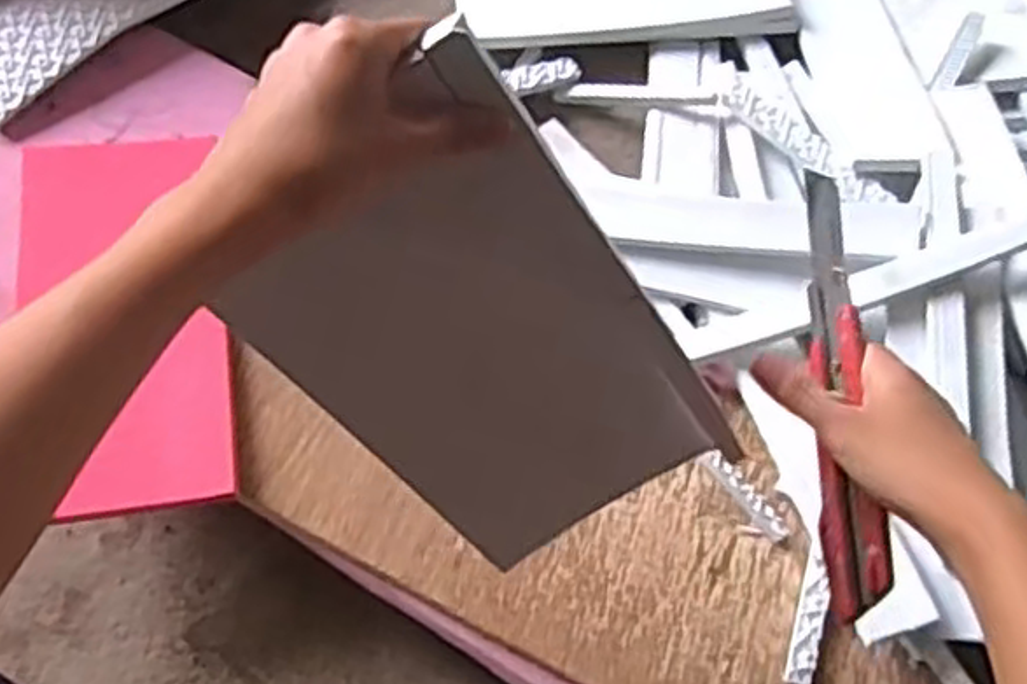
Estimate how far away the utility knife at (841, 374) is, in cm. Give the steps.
Edge pixels: (807, 171), (866, 613)
Real size parallel to the image plane ≈ 19.9 cm
Size in pixels = √((866 - 807)² + (613 - 171)²) = 446 px
Focal length ≈ 1100 px
Depth = focal length × real size / size in pixels = 1100 × 19.9 / 446 = 49.1 cm
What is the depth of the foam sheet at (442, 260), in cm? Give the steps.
Edge pixels: (445, 26), (732, 455)
Real size parallel to the image plane ≈ 23.0 cm
Size in pixels = √((732 - 445)² + (455 - 26)²) = 516 px
Depth = focal length × real size / size in pixels = 1100 × 23.0 / 516 = 49.0 cm
